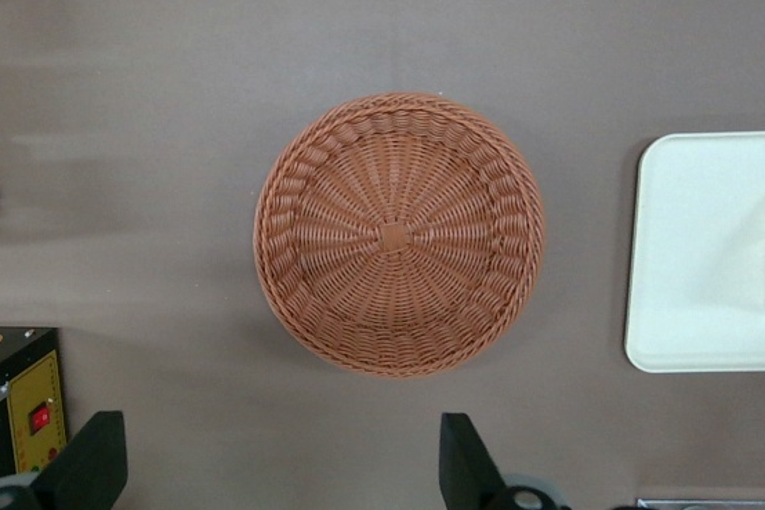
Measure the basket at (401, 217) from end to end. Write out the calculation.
Real size ≈ 29.1 cm
Endpoints: (254, 234), (543, 234)
Size in the image = 543 − 254 = 289 px
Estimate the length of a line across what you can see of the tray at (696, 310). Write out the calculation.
Real size ≈ 26.8 cm
Endpoints: (695, 134), (695, 371)
Size in the image = 371 − 134 = 237 px
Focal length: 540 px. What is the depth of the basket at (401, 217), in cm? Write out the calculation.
Depth = focal length × real size ÷ size in the image = 540 × 29.1 ÷ 289 = 54.4 cm
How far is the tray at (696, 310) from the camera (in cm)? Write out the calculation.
Depth = focal length × real size ÷ size in the image = 540 × 26.8 ÷ 237 = 61.1 cm
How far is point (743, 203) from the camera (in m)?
0.575
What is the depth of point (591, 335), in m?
0.611
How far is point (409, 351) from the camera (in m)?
0.584
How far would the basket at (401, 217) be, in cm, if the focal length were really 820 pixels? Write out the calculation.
Depth = focal length × real size ÷ size in the image = 820 × 29.1 ÷ 289 = 82.6 cm
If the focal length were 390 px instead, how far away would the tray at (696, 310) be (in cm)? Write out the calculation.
Depth = focal length × real size ÷ size in the image = 390 × 26.8 ÷ 237 = 44.1 cm
